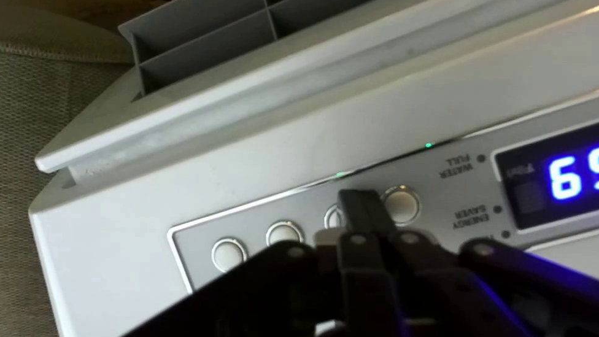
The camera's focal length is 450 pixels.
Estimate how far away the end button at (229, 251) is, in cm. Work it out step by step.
Physical size ≈ 1.5 cm
Edge pixels: (213, 262), (241, 245)
Size in the image = √((241 - 213)² + (262 - 245)²) = 33 px
Distance = focal length × physical size / size in the image = 450 × 1.5 / 33 = 20.5 cm
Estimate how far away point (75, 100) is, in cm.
35.3
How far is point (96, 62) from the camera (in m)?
0.36
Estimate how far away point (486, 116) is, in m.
0.16
